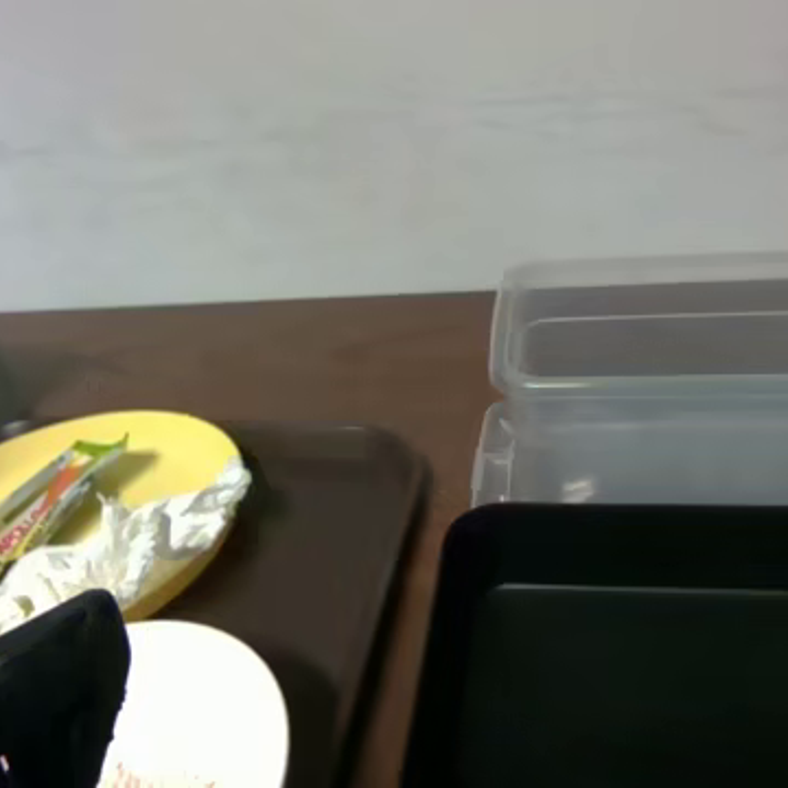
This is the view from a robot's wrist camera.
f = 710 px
Should a person facing the camera turn left to look at the round yellow plate at pixel (174, 460)?
No.

If the image centre were the origin and the x-axis pointed left, would the black tray at pixel (627, 657)'s x value be negative or positive?
Negative.

